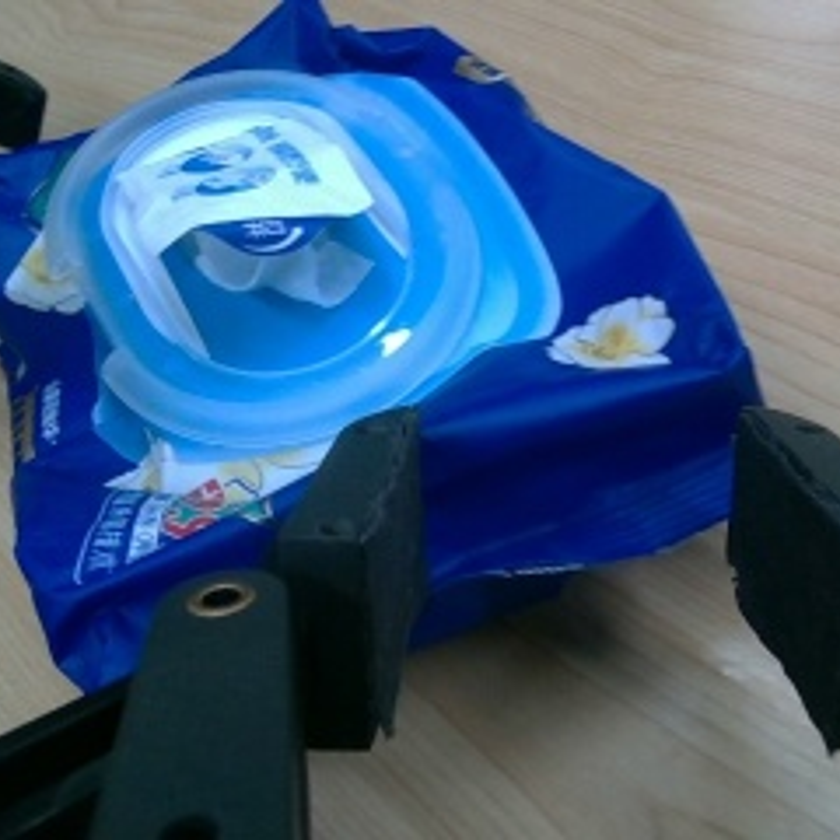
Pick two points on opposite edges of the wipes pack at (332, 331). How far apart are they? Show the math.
Physical size ≈ 13.4 cm
Edges: (14, 459), (664, 199)
Size in the image = √((664 − 14)² + (459 − 199)²) = 700 px
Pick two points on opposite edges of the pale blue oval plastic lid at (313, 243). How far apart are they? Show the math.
Physical size ≈ 8.4 cm
Edges: (89, 309), (506, 188)
Size in the image = √((506 − 89)² + (309 − 188)²) = 434 px
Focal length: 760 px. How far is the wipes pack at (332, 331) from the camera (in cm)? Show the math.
Depth = focal length × physical size / size in the image = 760 × 13.4 / 700 = 14.5 cm
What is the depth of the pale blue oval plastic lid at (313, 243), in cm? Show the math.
Depth = focal length × physical size / size in the image = 760 × 8.4 / 434 = 14.7 cm
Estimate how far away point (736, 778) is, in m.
0.122
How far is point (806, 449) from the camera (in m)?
0.085
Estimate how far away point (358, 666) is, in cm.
7.1
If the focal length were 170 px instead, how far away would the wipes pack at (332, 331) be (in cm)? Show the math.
Depth = focal length × physical size / size in the image = 170 × 13.4 / 700 = 3.3 cm
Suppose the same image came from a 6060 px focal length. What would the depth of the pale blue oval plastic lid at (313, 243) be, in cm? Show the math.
Depth = focal length × physical size / size in the image = 6060 × 8.4 / 434 = 117.3 cm
